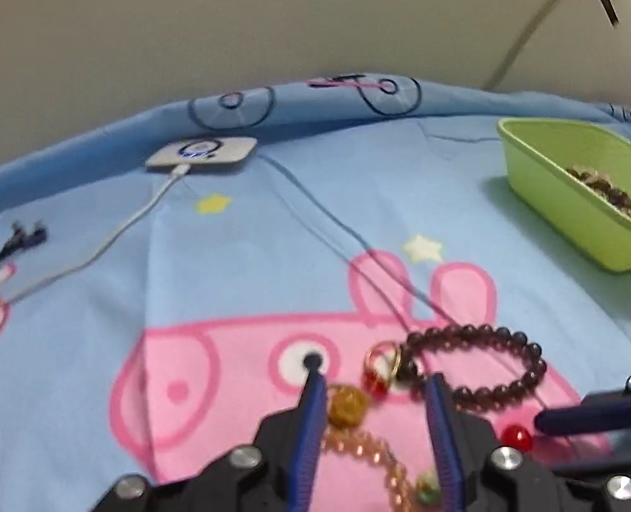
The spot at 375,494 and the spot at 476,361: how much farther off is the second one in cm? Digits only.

4.3

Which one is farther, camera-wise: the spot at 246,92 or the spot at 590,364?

spot at 246,92

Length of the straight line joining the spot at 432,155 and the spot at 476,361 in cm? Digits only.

22.3

